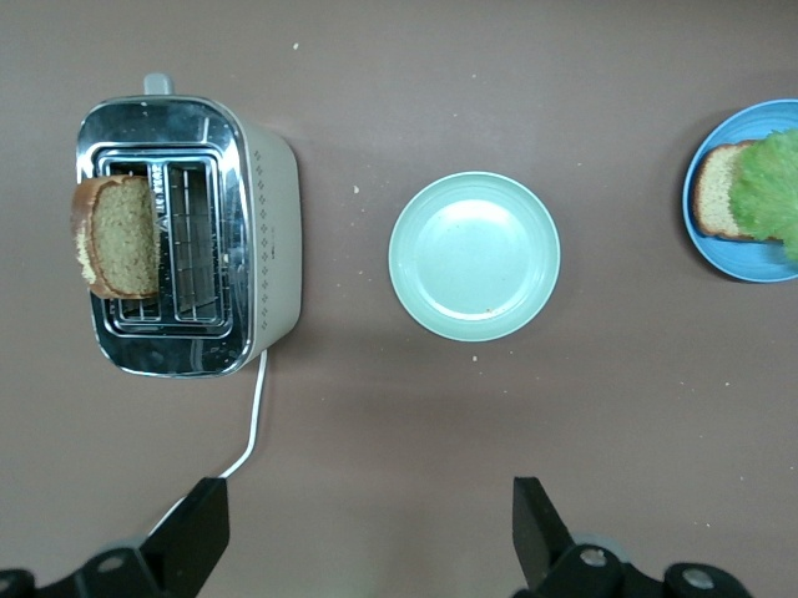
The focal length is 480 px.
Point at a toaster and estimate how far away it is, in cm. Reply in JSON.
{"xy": [220, 173], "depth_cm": 41.0}
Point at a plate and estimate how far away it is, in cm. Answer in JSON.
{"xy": [475, 242], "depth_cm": 57.8}
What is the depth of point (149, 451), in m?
0.657
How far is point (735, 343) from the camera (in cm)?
58.7
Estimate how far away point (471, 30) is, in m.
0.548
